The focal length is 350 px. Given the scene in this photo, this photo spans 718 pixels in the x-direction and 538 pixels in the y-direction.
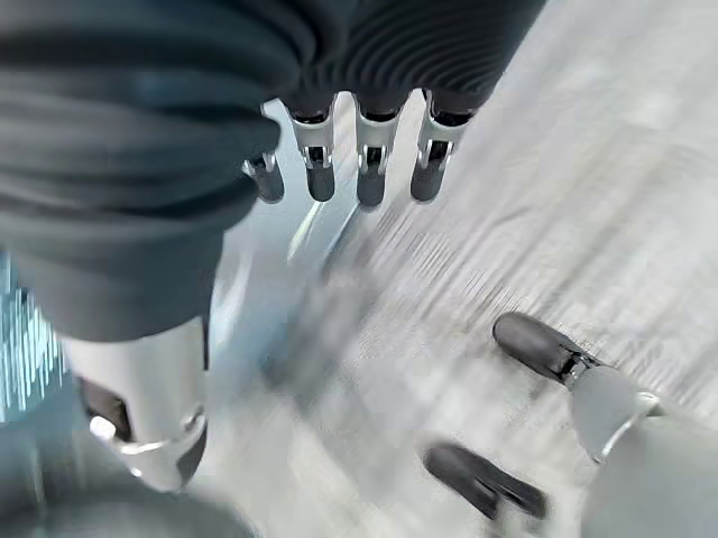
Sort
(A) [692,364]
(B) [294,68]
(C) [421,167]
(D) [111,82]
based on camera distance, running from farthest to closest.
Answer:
(A) [692,364], (C) [421,167], (B) [294,68], (D) [111,82]

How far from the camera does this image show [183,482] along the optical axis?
0.082m

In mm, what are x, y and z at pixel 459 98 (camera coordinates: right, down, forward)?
(28, -44, 83)

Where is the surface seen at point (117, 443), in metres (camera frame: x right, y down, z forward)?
(-0.041, 0.029, 0.064)

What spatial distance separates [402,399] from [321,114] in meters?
0.556

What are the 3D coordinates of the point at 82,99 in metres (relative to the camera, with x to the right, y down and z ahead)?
(-0.028, -0.020, 0.038)

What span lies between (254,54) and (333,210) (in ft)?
1.710

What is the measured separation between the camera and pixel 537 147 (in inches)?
21.25

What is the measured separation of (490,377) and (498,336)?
6.5cm

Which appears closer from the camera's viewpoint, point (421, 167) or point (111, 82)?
point (111, 82)

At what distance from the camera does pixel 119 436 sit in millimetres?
63

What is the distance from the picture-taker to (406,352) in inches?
23.38

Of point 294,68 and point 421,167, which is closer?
point 294,68

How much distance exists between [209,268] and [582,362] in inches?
22.19

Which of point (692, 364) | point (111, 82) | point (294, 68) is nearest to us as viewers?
point (111, 82)

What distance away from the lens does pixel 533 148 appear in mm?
541

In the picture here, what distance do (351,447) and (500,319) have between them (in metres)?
0.334

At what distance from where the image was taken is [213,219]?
0.054 m

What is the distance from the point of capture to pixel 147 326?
0.056 metres

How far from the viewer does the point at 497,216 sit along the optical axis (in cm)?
55.5

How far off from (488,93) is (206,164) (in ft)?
0.243

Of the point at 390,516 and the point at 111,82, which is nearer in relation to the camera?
the point at 111,82

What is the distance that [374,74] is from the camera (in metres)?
0.070
